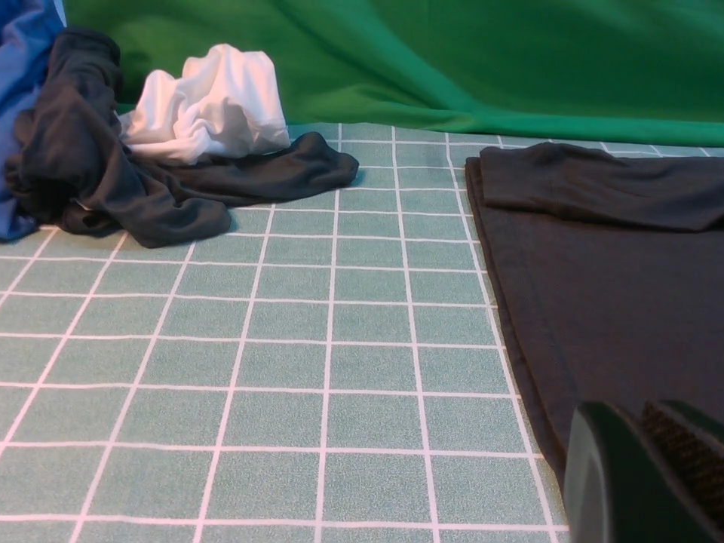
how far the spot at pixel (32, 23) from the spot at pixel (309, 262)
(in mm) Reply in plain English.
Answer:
Taking depth into account, the spot at pixel (32, 23) and the spot at pixel (309, 262) are 289 millimeters apart.
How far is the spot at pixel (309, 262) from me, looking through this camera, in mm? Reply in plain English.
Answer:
The distance from the camera to the spot at pixel (309, 262) is 444 millimeters.
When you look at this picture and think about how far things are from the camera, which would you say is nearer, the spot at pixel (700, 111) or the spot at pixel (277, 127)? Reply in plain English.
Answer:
In the comparison between the spot at pixel (700, 111) and the spot at pixel (277, 127), the closer to the camera is the spot at pixel (277, 127).
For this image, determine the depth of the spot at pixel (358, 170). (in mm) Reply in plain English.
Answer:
The spot at pixel (358, 170) has a depth from the camera of 562 millimeters.
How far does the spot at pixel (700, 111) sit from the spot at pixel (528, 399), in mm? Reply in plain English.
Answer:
The real-world distance between the spot at pixel (528, 399) and the spot at pixel (700, 111) is approximately 412 millimeters.
